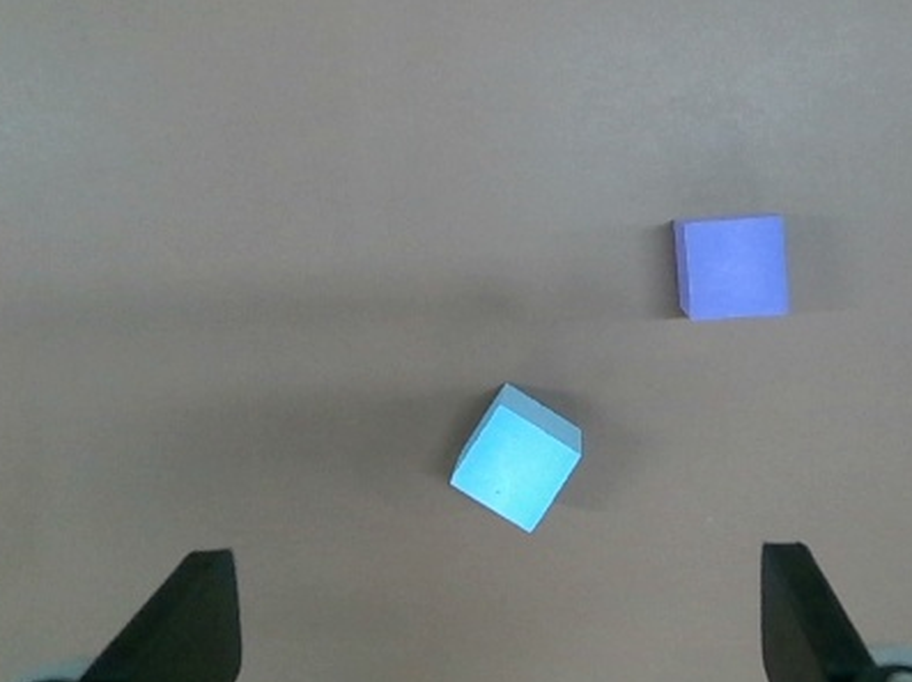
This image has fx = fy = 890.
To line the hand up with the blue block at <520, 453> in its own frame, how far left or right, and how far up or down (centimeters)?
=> Go 0.9 cm left and 11.6 cm down.
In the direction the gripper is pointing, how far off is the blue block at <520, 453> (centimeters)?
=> 36.9 cm ahead.
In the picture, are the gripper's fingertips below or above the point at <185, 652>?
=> In the picture, the gripper's fingertips are above the point at <185, 652>.
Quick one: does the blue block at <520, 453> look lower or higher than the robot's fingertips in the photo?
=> The blue block at <520, 453> is higher in the photo.
